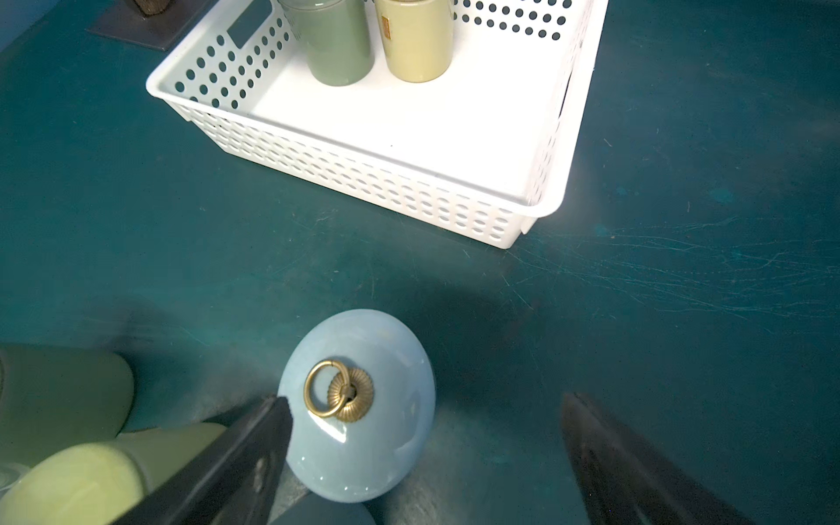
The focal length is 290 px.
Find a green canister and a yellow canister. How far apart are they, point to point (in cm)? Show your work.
Green canister: at (330, 31), depth ≈ 29.0 cm
Yellow canister: at (415, 24), depth ≈ 28.1 cm
Offset in the image plane ≈ 8.4 cm
Depth offset = 29.0 - 28.1 = 0.9 cm
Straight-line distance = √(offset in the image plane² + depth offset²) = √(8.4² + 0.9²) = 8.4 cm
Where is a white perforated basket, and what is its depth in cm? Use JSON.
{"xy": [453, 150], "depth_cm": 30.9}
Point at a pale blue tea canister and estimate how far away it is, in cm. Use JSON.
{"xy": [357, 383], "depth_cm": 14.3}
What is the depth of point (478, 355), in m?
0.237
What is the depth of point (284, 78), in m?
0.355
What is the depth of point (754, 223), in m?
0.266
